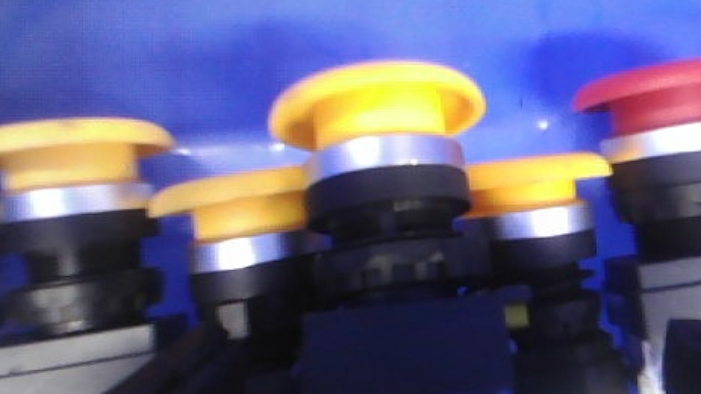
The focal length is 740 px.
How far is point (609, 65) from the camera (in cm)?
17.8
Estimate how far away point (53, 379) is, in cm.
13.6
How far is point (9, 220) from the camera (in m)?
0.14
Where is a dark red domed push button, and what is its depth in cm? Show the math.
Position in the image: (672, 93)
Endpoints: (665, 64), (676, 124)
Span in pixels = sqrt((676 - 665)^2 + (124 - 64)^2) = 61 px
Physical span ≈ 1.2 cm
Depth = focal length * physical span / span in pixels = 740 * 1.2 / 61 = 14.6 cm
